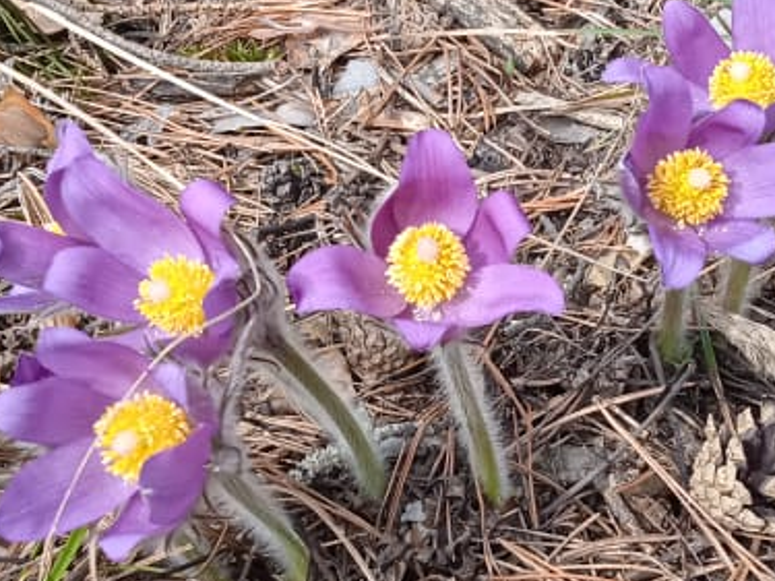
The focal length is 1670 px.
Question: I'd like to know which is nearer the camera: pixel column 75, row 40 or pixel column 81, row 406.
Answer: Pixel column 81, row 406.

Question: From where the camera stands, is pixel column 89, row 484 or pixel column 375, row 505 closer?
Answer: Pixel column 89, row 484.

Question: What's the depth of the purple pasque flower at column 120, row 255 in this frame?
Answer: 334 mm.

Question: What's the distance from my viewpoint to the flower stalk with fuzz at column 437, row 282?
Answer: 329 mm.

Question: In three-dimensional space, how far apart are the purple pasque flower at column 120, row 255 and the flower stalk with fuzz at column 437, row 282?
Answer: 63 mm.

